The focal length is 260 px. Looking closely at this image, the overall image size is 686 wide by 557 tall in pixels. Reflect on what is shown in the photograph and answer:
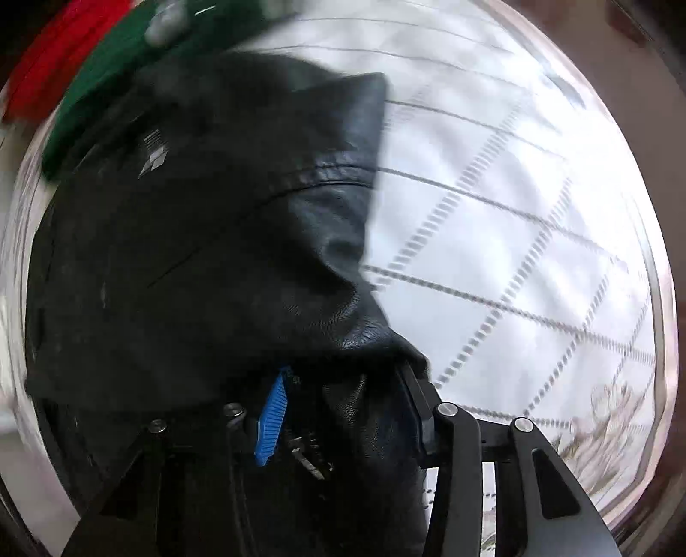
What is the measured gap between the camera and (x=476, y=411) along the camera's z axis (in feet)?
0.479

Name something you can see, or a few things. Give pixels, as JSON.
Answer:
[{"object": "black leather jacket", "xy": [223, 257]}, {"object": "white quilted cover", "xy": [515, 240]}, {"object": "green garment", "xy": [129, 47]}]
